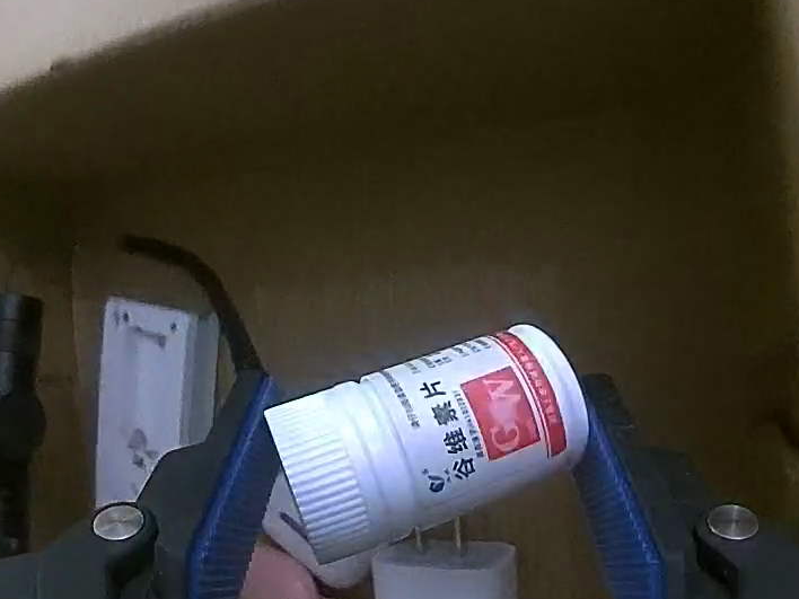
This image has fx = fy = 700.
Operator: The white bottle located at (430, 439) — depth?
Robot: Approximately 4.0 inches.
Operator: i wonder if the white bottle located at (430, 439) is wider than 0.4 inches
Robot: Yes
